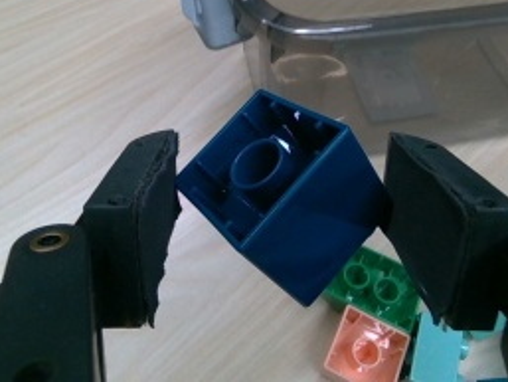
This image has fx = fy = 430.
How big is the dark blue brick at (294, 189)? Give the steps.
Physical size: about 4.3 cm
Edges: (222, 129), (358, 244)
Apparent size = sqrt((358 - 222)^2 + (244 - 129)^2) = 178 px
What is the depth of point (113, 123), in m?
0.30
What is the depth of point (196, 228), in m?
0.26
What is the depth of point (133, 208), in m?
0.07
